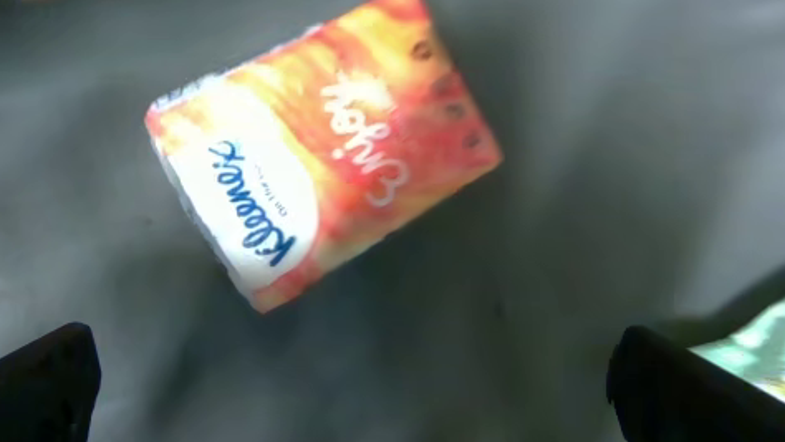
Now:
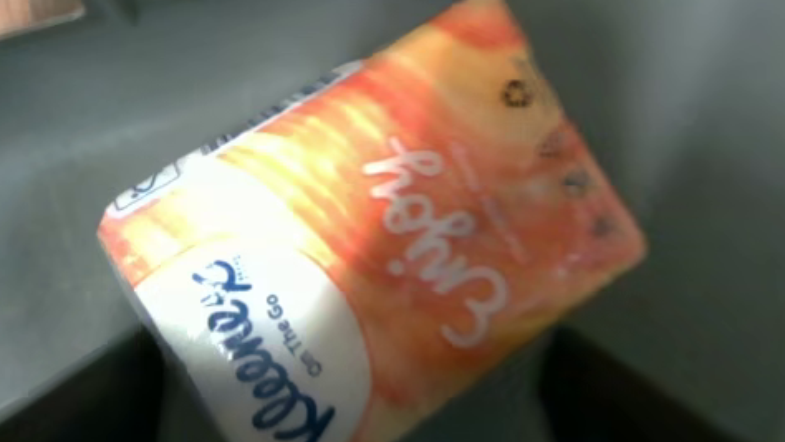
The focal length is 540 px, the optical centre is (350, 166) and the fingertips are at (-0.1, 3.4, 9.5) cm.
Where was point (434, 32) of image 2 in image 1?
[372, 8]
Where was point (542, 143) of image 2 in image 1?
[436, 83]
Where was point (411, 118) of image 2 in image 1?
[352, 61]
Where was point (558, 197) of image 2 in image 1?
[444, 119]
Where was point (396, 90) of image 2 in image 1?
[344, 43]
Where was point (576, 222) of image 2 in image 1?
[455, 135]
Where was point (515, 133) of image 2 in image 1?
[419, 75]
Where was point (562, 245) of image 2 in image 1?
[445, 149]
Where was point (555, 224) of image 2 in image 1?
[441, 135]
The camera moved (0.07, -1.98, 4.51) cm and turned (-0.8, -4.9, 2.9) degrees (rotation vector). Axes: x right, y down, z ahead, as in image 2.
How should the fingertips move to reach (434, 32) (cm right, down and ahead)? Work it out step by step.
In image 1: (372, 8)
Lens distortion: small
With the camera's turn undone = (372, 8) rotated by (0.8, 4.9, -2.9) degrees = (410, -3)
Shift in y = -3 − 32 = -35 px
Pixels from centre = -3 − 166 = -169 px
Depth = (focal length × move down − pixels from centre × move ahead) ÷ shift = (540 × (-1.98) − (-169) × 4.51) ÷ (-35) = (-1069.2 − (-762.19)) ÷ (-35) = -307.01 ÷ (-35) = 8.8 cm
Right of the camera = (x − centre x) × depth ÷ focal length = (434 − 350) × 8.8 ÷ 540 = 1.4 cm
Down from the camera = (y − centre y) × depth ÷ focal length = (32 − 166) × 8.8 ÷ 540 = -2.2 cm
From the fingertips = (right, down, depth) − fingertips = (1.4, -2.2, 8.8) − (-0.1, 3.4, 9.5) = (1.5, -5.6, -0.7) cm
Between the fingers? no
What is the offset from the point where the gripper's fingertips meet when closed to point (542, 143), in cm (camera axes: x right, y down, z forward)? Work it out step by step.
In image 1: (436, 83)
Lens distortion: small
With the camera's turn undone = (436, 83) rotated by (0.8, 4.9, -2.9) degrees = (480, 68)
Shift in y = 68 − 143 = -75 px
Pixels from centre = 68 − 166 = -98 px
Depth = (focal length × move down − pixels from centre × move ahead) ÷ shift = (540 × (-1.98) − (-98) × 4.51) ÷ (-75) = (-1069.2 − (-441.98)) ÷ (-75) = -627.22 ÷ (-75) = 8.4 cm
Right of the camera = (x − centre x) × depth ÷ focal length = (542 − 350) × 8.4 ÷ 540 = 3.0 cm
Down from the camera = (y − centre y) × depth ÷ focal length = (143 − 166) × 8.4 ÷ 540 = -0.4 cm
From the fingertips = (right, down, depth) − fingertips = (3.0, -0.4, 8.4) − (-0.1, 3.4, 9.5) = (3.1, -3.8, -1.1) cm
Between the fingers? no
